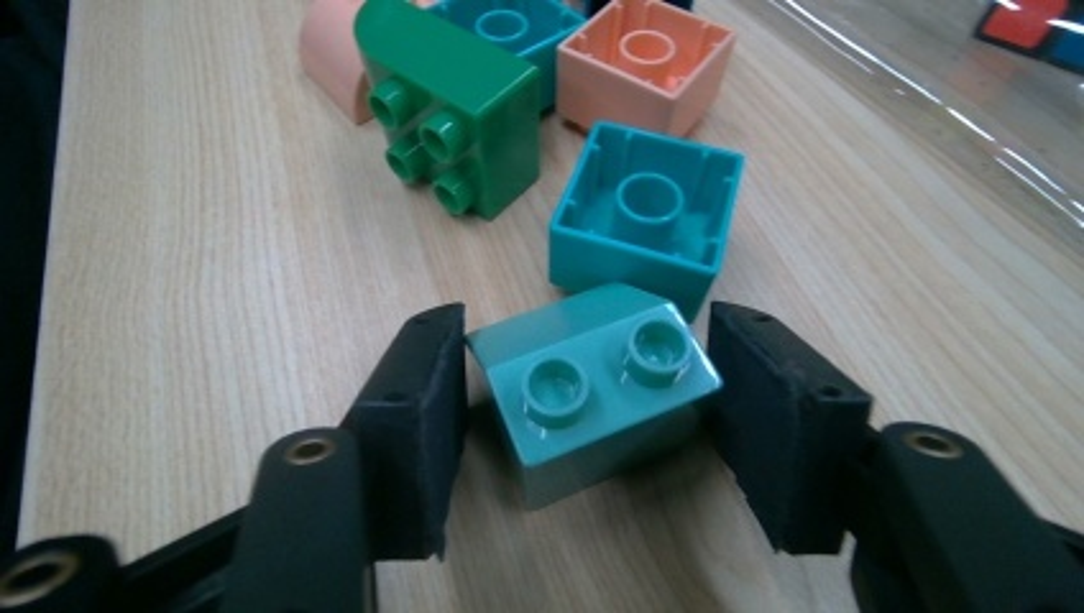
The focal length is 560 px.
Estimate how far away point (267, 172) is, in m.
0.142
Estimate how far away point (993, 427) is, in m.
0.107
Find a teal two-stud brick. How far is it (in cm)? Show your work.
Location: (596, 366)
Endpoints: (501, 421), (698, 350)
Span in pixels = √((698 − 501)² + (421 − 350)²) = 209 px
Real span ≈ 2.9 cm
Distance from the camera = focal length × real span ÷ span in pixels = 560 × 2.9 ÷ 209 = 7.8 cm
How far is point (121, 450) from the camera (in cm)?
10.5
